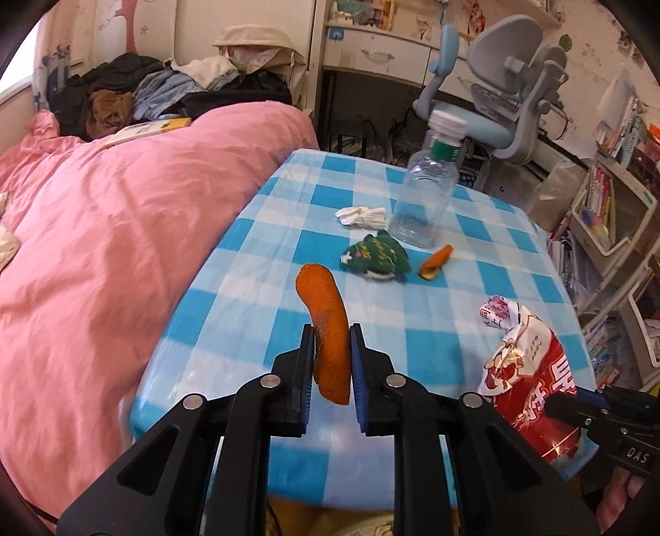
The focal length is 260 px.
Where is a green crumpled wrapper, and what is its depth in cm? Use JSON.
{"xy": [378, 258], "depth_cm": 24.2}
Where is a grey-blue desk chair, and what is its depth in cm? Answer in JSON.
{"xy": [495, 83], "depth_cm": 46.0}
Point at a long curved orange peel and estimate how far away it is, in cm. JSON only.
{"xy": [320, 297], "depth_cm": 12.7}
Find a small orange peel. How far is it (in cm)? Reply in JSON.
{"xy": [435, 262], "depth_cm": 26.3}
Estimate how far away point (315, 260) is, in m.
0.26
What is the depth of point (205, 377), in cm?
15.8
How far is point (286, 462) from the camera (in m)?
0.13
